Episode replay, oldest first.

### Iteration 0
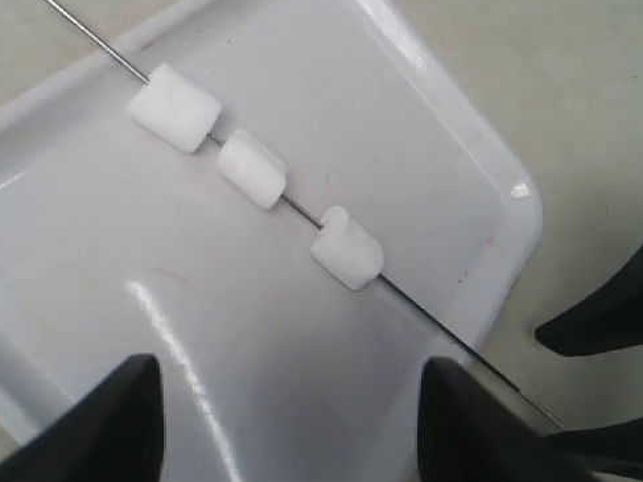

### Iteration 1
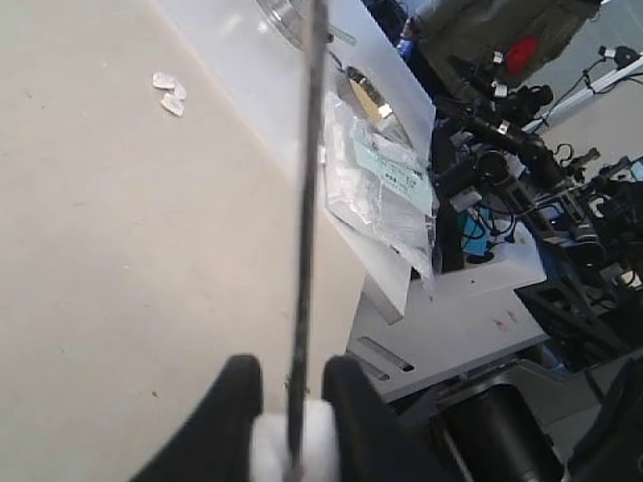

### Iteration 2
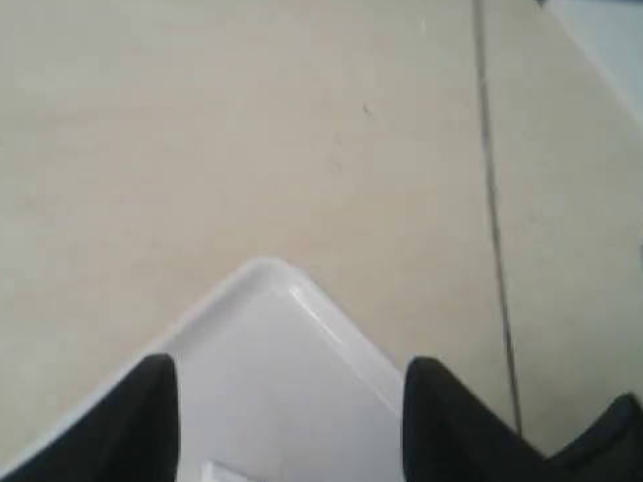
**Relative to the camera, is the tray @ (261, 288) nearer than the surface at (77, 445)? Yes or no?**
No

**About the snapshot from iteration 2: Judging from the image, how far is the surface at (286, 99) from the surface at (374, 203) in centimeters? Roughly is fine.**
11

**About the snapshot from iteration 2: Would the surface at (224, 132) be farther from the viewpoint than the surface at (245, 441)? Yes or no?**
Yes

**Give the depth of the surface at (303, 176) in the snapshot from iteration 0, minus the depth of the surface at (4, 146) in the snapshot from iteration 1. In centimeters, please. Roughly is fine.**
-19

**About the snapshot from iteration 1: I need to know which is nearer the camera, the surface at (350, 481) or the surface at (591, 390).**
surface at (350, 481)

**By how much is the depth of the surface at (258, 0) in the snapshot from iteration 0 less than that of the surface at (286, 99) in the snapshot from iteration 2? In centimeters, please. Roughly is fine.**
23

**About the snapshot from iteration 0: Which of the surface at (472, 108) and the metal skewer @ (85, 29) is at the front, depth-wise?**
metal skewer @ (85, 29)

